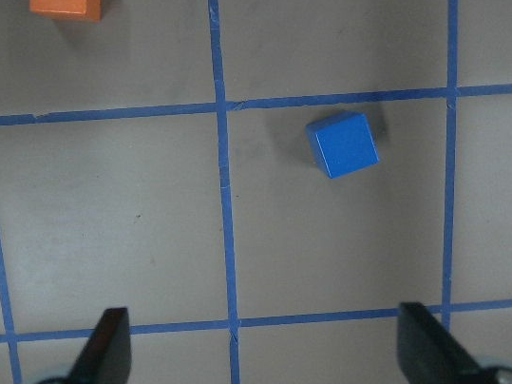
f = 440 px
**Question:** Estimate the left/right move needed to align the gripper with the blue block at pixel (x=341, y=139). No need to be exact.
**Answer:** I'd say 0.09 meters to the right.

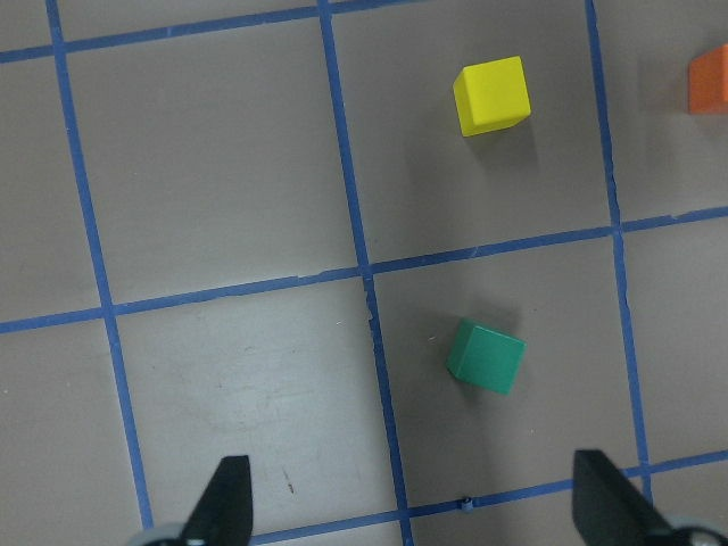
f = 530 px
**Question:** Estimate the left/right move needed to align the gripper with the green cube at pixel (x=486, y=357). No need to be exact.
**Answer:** I'd say 0.09 meters to the right.

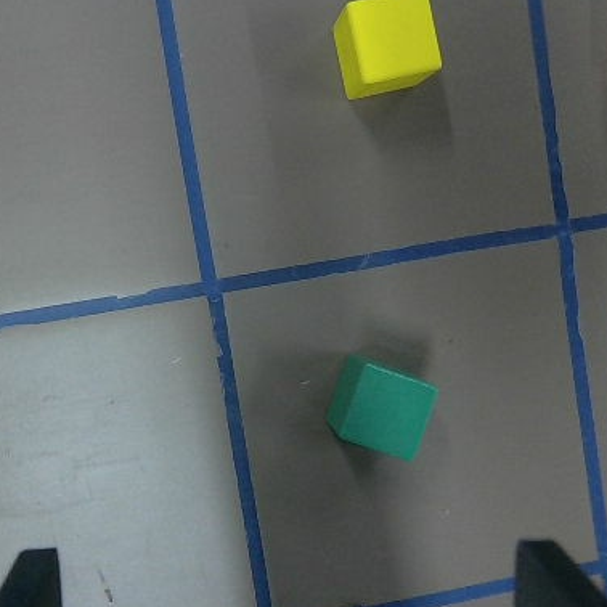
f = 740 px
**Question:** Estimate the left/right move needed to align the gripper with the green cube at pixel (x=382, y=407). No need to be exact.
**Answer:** I'd say 0.08 meters to the right.

